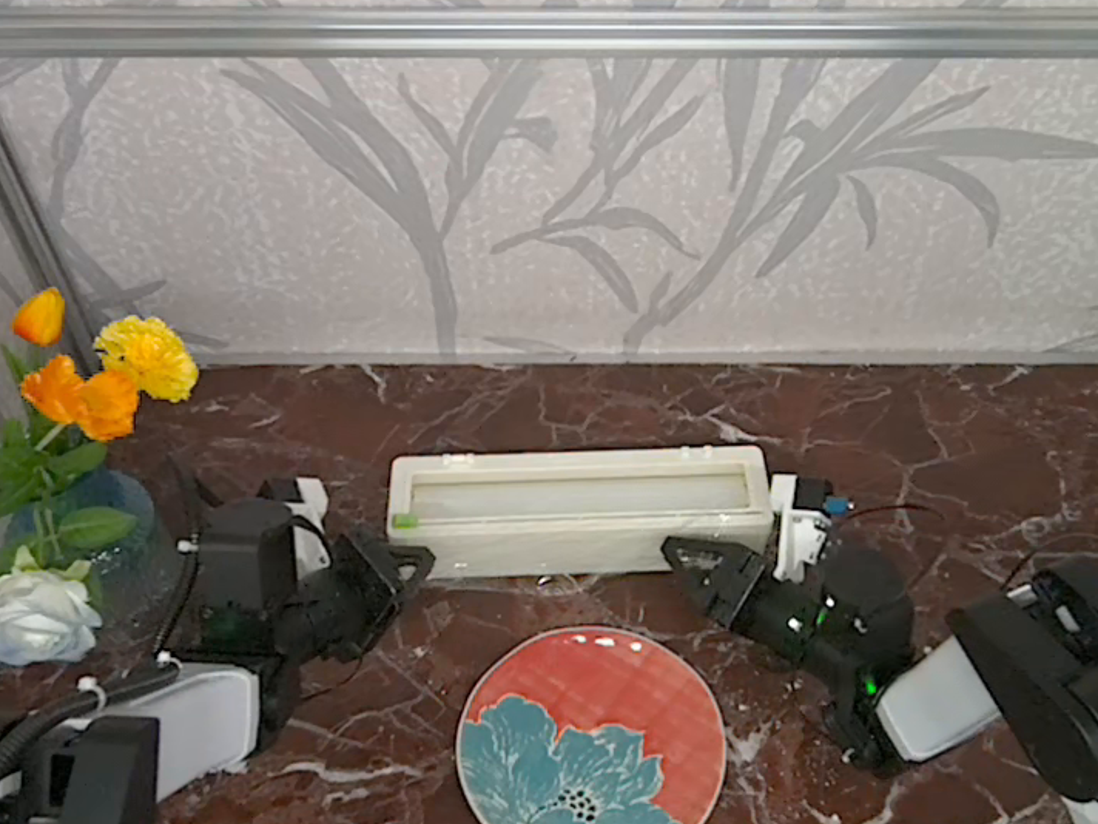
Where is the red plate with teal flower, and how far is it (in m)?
(586, 753), 0.934 m
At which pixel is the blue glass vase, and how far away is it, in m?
(105, 523), 0.804 m
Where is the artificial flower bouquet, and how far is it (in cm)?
(40, 611), 71.0 cm
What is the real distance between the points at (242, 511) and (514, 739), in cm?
31.1
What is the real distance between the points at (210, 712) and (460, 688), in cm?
36.2
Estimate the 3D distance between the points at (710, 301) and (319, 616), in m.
0.59
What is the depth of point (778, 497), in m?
0.95
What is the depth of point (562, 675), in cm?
98.0
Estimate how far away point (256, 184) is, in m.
1.10
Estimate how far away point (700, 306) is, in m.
1.22
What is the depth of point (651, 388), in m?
1.22
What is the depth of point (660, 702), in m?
0.96
